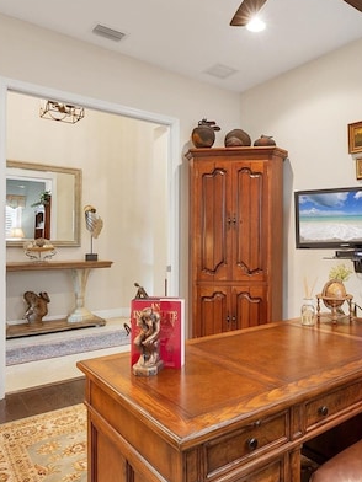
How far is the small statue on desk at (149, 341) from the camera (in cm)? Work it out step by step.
Endpoints: (149, 307), (147, 376)
Physical span ≈ 24.0 cm
Span in the image = √((149 - 147)² + (376 - 307)²) = 69 px
Focal length ≈ 380 px
Distance = focal length × physical span / span in the image = 380 × 24.0 / 69 = 132.2 cm
